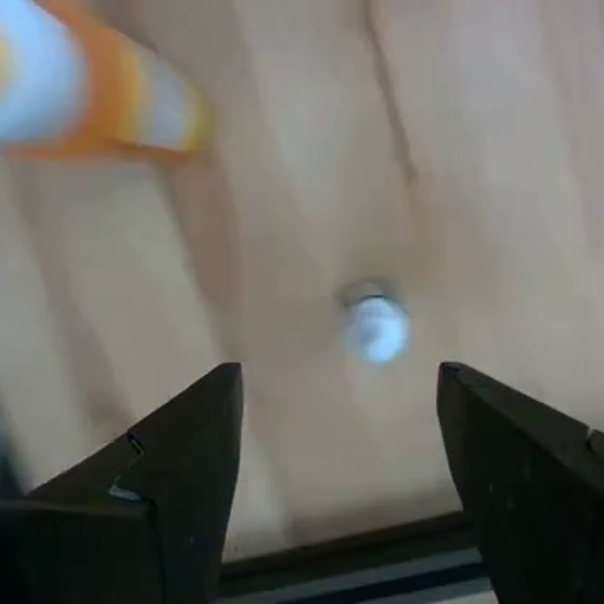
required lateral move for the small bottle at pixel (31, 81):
Left
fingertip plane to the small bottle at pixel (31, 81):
0.5 cm
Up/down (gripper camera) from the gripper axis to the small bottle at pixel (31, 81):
Up
